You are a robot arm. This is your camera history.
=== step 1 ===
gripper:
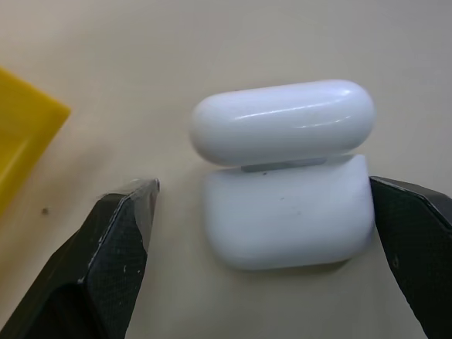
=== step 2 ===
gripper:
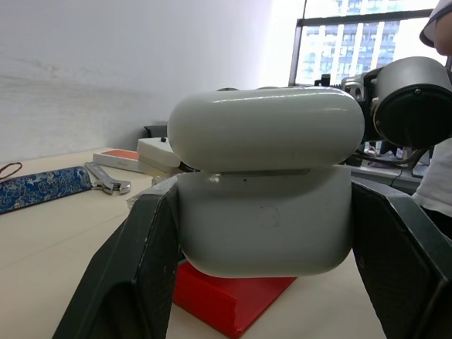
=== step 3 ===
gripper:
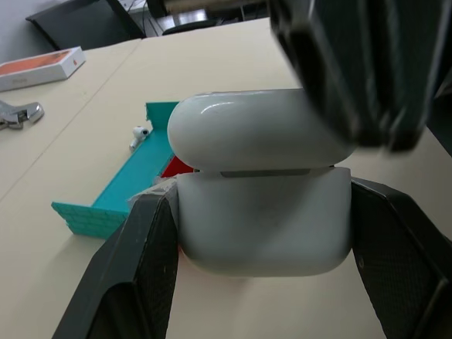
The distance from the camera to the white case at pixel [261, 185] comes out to 0.08 meters.
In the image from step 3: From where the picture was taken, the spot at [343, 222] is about 0.08 meters away.
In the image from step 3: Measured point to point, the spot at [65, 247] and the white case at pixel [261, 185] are 0.22 meters apart.
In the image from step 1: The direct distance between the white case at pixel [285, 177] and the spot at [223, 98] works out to 0.03 meters.
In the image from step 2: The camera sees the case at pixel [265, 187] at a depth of 0.09 meters.
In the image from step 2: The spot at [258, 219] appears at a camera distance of 0.09 meters.
